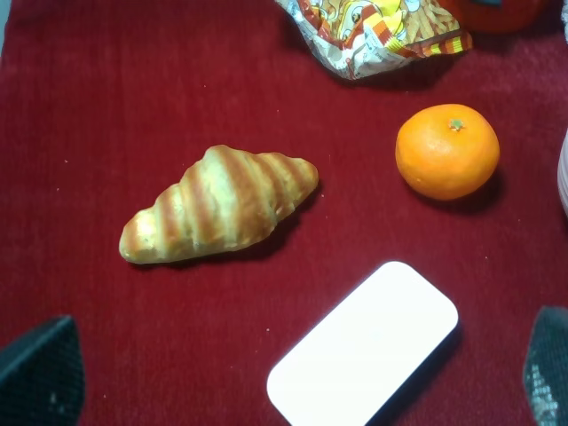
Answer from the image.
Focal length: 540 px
the croissant maximum length = 0.119 metres
width across the croissant = 0.071 metres
